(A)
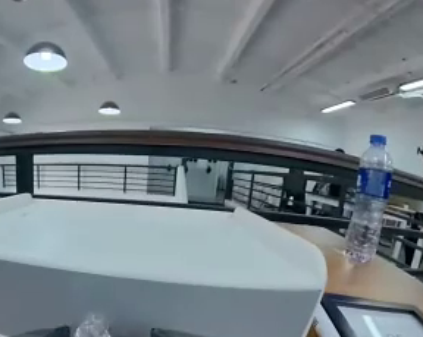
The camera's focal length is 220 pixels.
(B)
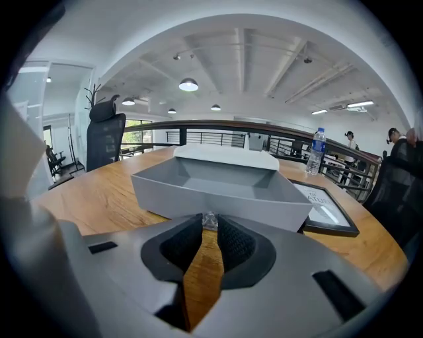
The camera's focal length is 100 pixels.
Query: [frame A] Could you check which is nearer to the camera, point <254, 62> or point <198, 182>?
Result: point <254, 62>
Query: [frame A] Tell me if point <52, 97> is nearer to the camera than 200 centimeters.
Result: No
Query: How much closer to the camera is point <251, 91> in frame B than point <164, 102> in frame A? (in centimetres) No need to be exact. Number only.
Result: 169
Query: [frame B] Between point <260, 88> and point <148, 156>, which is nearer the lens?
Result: point <148, 156>
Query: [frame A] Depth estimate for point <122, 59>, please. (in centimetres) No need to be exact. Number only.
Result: 521
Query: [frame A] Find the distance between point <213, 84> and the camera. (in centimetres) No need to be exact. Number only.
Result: 627
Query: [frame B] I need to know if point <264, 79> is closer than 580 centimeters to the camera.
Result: Yes
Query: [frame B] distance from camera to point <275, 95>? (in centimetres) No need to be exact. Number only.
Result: 422
